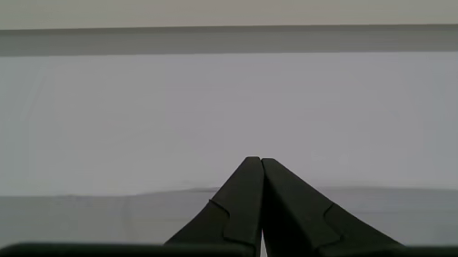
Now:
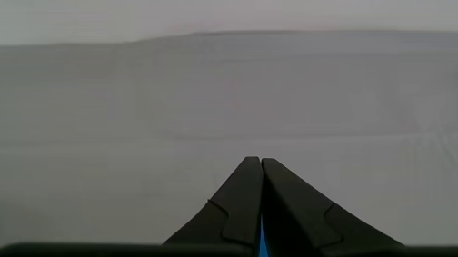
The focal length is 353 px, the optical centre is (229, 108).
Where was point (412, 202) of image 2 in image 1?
out of view
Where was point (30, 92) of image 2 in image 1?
hidden
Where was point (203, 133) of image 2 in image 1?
out of view
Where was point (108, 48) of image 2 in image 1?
[114, 205]
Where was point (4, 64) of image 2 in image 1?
[11, 220]
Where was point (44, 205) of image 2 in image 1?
out of view
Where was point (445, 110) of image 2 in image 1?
out of view
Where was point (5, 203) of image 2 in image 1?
out of view
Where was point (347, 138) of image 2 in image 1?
out of view
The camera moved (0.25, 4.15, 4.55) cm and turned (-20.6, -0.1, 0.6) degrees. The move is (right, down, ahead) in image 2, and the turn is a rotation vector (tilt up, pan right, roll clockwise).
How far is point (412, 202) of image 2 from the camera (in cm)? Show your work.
Same point in image 1: out of view, so can't triangulate
Estimated depth ≈ 34.5 cm
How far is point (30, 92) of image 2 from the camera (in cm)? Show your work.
Same point in image 1: hidden, so can't triangulate
Estimated depth ≈ 47.7 cm
